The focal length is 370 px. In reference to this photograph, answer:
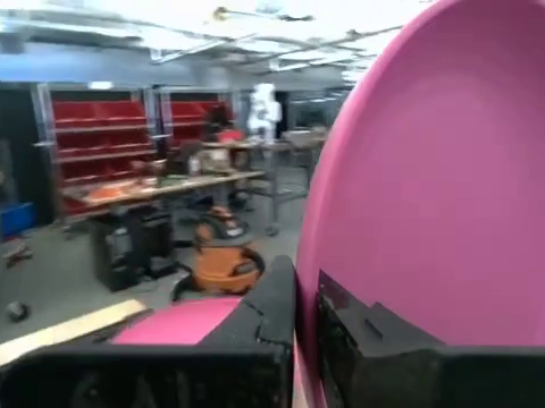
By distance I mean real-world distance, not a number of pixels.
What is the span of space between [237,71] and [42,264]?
10.660ft

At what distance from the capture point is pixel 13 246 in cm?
301.8

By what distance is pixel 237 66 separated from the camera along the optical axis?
15.831ft

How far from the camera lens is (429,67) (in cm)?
13.3

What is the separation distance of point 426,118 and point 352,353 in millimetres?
105

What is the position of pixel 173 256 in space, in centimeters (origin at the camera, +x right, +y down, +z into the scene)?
(-80.8, 42.8, 294.6)

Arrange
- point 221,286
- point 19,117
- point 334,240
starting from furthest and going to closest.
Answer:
1. point 19,117
2. point 221,286
3. point 334,240

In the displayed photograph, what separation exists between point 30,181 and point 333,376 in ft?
12.604

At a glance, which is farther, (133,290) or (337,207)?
(133,290)

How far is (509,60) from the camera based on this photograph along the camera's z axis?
5.90 inches

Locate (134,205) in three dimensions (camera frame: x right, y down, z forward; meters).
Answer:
(-1.085, 0.014, 2.839)

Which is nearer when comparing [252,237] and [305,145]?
[252,237]

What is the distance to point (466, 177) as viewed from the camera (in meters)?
0.151

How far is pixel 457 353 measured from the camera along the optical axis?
0.036 metres

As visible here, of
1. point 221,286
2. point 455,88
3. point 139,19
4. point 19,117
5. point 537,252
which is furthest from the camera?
point 139,19

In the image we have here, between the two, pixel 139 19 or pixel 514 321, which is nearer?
pixel 514 321

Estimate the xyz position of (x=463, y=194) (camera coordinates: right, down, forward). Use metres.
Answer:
(0.077, -0.004, 0.151)

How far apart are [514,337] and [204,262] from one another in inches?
90.85

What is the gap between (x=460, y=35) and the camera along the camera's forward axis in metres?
0.135

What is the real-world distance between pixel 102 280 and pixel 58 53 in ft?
8.126

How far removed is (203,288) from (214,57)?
10.791 feet

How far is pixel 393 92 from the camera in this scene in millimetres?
126

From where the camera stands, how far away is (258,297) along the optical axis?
3.04 inches
